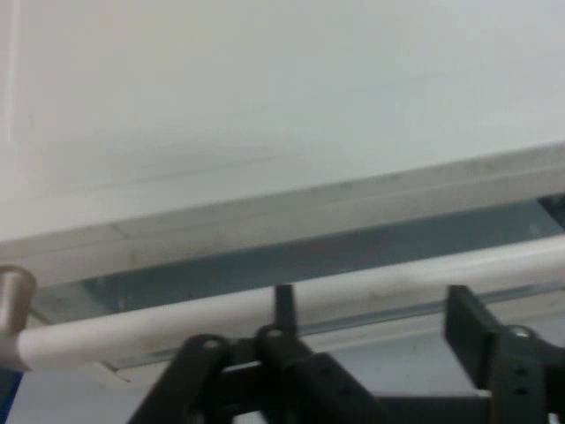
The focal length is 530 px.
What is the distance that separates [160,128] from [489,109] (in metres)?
0.170

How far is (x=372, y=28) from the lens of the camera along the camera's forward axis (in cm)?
30.7

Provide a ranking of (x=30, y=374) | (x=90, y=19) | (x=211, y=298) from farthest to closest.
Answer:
(x=30, y=374) > (x=90, y=19) > (x=211, y=298)

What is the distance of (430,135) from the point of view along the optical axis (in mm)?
268

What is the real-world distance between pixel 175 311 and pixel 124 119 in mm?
109

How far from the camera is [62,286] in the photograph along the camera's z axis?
30.1cm

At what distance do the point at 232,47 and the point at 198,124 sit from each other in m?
0.057

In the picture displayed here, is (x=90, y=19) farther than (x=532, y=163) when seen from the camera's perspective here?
Yes

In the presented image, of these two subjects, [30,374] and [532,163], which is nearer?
[532,163]

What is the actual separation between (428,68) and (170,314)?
0.607 feet

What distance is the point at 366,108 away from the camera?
279 mm

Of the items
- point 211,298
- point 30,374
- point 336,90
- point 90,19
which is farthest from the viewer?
point 30,374

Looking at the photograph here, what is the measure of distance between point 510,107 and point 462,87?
26mm

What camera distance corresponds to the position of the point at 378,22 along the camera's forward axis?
0.309 m

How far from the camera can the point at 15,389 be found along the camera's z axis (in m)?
0.526

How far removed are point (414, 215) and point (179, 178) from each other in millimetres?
126

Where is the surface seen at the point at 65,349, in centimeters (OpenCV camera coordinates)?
(-9.7, 6.2, 24.1)

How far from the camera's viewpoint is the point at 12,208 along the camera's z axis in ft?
0.858

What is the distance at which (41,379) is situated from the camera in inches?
20.83

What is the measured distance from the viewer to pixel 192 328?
0.800 feet

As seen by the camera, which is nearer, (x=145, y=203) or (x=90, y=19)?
(x=145, y=203)

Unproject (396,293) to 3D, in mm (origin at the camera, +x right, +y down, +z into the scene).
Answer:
(49, 36, 233)

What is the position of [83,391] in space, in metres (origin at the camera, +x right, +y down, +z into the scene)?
(-0.193, 0.175, 0.521)
